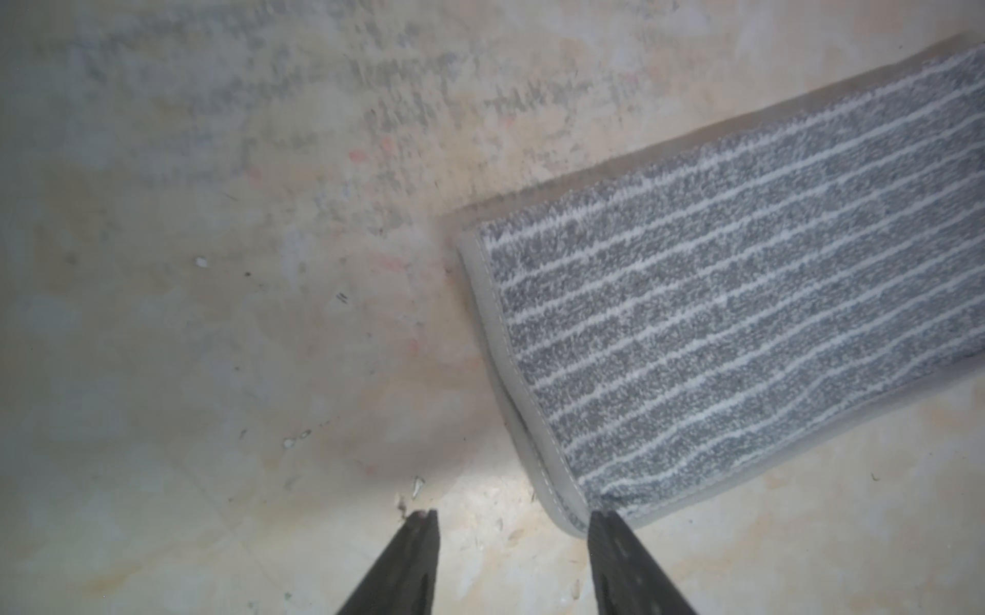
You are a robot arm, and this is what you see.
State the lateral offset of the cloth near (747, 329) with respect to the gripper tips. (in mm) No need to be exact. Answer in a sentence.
Laterally, the cloth near (747, 329) lies away from the gripper tips by 99 mm to the right.

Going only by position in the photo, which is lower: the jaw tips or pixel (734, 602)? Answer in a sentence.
In the photo, pixel (734, 602) appears lower than the jaw tips.

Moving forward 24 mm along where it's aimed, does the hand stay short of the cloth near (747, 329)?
Yes

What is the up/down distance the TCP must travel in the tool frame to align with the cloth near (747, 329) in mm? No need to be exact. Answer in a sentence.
In the gripper's frame, the cloth near (747, 329) sits relative to its pointing line, up or down, at 22 mm up.

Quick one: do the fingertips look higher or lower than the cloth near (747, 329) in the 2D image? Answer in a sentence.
In the 2D image, the fingertips appear lower than the cloth near (747, 329).

